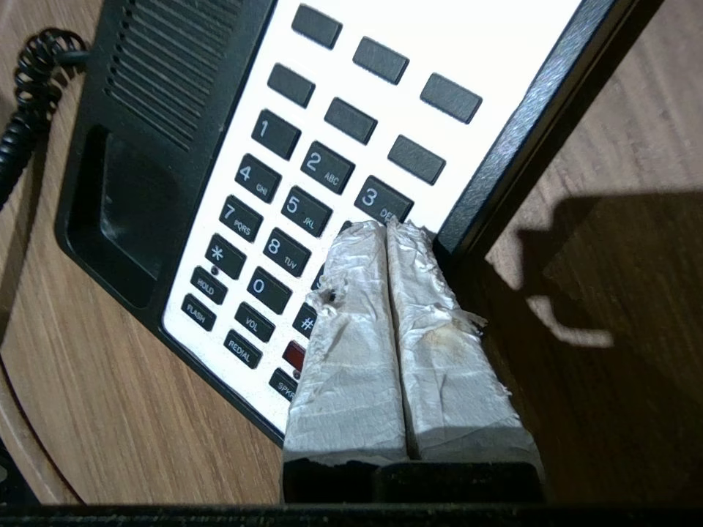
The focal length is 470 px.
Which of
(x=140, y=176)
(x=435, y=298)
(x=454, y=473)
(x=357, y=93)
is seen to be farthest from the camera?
(x=140, y=176)

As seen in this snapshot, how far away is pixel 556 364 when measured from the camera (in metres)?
0.152

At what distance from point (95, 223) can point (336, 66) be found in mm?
127

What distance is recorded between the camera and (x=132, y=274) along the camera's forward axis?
0.186 metres

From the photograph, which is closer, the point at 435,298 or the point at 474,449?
the point at 474,449

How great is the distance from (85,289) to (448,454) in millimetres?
213

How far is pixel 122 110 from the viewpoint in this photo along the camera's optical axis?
16.4 centimetres

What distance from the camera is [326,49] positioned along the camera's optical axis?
0.420 feet

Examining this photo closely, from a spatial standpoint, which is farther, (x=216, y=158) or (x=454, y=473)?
(x=216, y=158)

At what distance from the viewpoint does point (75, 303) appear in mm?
229

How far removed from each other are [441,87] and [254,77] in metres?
0.057

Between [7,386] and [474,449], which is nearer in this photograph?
[474,449]

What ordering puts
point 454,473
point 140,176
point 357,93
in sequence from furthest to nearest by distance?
point 140,176 > point 357,93 > point 454,473

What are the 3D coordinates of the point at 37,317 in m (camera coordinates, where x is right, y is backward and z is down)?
(-0.165, -0.242, 0.028)

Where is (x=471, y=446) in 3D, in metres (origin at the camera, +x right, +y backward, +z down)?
(0.018, -0.069, 0.027)

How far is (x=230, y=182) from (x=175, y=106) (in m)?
0.033

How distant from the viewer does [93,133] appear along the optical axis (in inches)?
6.84

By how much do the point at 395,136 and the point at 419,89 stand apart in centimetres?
1.3

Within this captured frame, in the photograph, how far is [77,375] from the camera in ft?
0.769

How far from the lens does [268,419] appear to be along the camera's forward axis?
16.1 centimetres

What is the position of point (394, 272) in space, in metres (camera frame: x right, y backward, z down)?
(0.009, -0.104, 0.002)

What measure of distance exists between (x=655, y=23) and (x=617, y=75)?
1.4cm

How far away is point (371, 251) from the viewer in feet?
0.352
